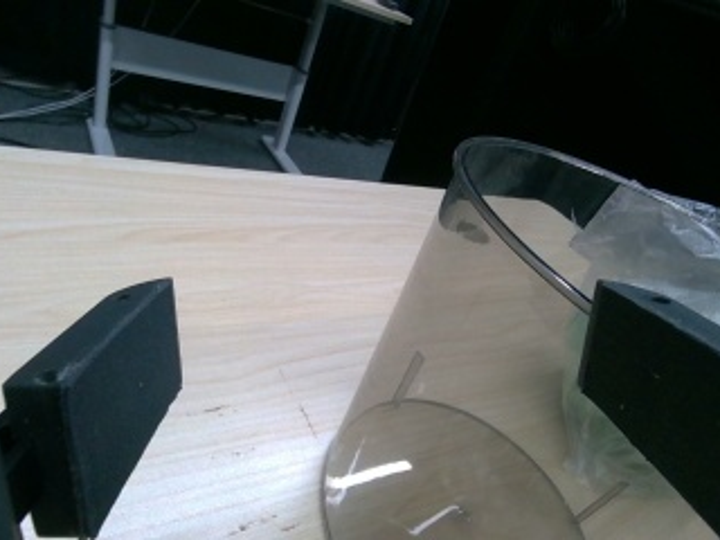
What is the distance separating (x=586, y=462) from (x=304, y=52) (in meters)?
2.117

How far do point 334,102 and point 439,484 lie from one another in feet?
8.560

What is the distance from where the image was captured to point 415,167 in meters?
1.740

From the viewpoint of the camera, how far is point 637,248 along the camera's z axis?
0.186 m

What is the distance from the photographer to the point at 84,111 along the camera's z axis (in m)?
1.927

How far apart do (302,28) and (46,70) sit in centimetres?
108.9

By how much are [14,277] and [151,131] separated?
1.991 meters

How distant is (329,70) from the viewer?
96.43 inches

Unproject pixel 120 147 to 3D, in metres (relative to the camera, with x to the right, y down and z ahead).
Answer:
(-0.915, -0.468, 1.815)

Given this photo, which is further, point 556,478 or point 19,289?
point 19,289

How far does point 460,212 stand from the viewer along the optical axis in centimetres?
13.3

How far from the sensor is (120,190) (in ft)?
1.165

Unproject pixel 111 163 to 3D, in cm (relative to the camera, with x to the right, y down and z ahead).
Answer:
(-19.8, -8.5, 37.9)

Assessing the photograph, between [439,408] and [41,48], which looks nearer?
[439,408]

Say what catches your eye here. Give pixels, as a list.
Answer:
- clear container (446, 473)

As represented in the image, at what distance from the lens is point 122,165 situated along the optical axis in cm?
38.3

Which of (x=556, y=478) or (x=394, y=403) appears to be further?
(x=394, y=403)

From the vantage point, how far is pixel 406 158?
5.597ft
